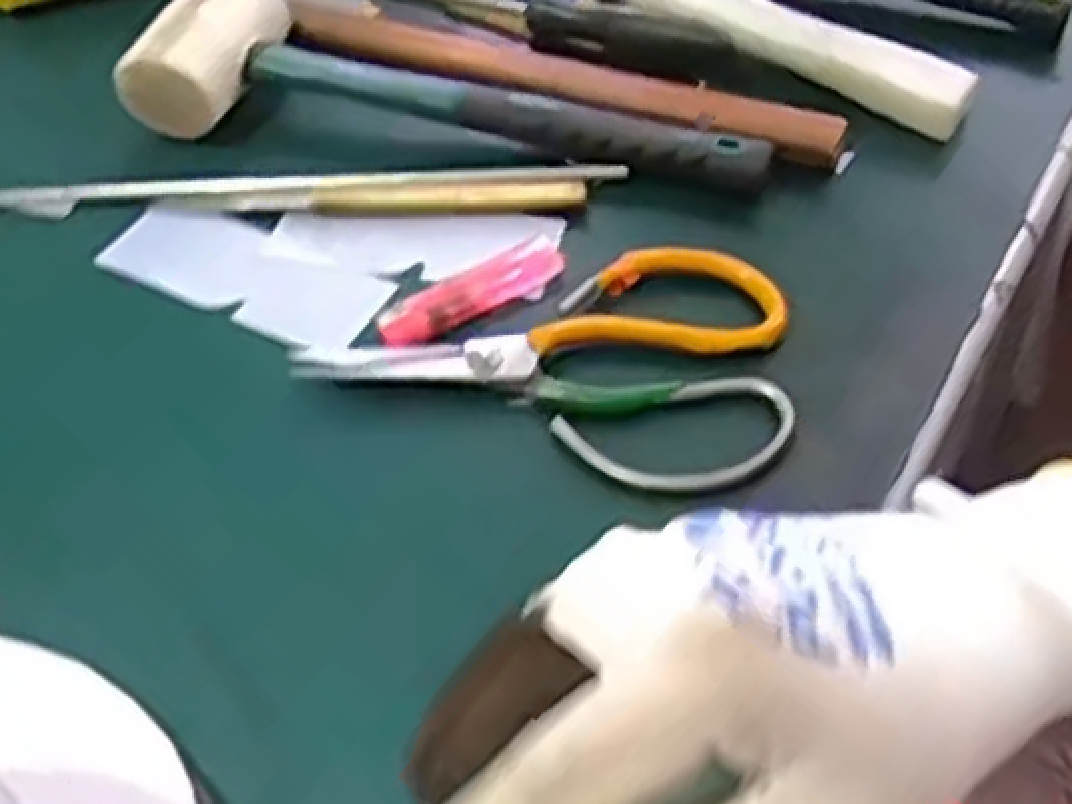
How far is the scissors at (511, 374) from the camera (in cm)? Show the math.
Opposite edges: (296, 377), (764, 377)
Physical size across the view ≈ 18.2 cm
Size in the image = 764 − 296 = 468 px
Focal length ≈ 1280 px
Distance = focal length × physical size ÷ size in the image = 1280 × 18.2 ÷ 468 = 49.8 cm
